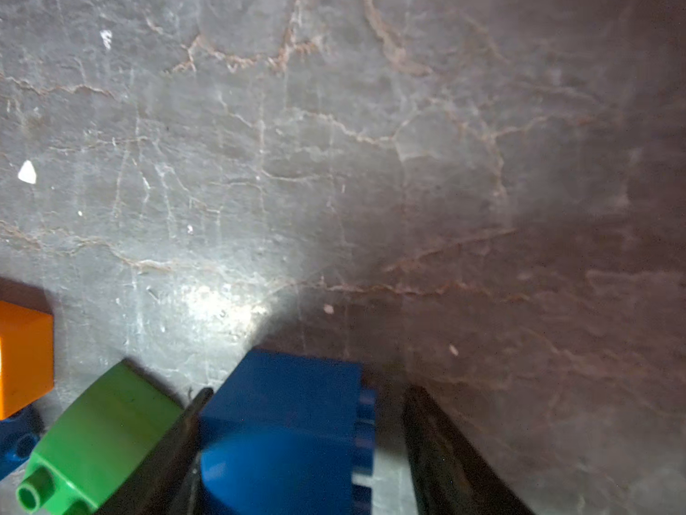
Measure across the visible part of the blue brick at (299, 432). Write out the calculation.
Physical size ≈ 4.5 cm
Endpoints: (200, 432), (373, 432)
Size in pixels = 373 - 200 = 173 px
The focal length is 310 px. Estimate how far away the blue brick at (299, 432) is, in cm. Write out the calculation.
Distance = focal length * physical size / size in pixels = 310 * 4.5 / 173 = 8.1 cm
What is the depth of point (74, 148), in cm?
11.4
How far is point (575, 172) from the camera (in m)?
0.08
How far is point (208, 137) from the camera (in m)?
0.10
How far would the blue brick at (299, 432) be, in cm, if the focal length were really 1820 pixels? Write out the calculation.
Distance = focal length * physical size / size in pixels = 1820 * 4.5 / 173 = 47.3 cm
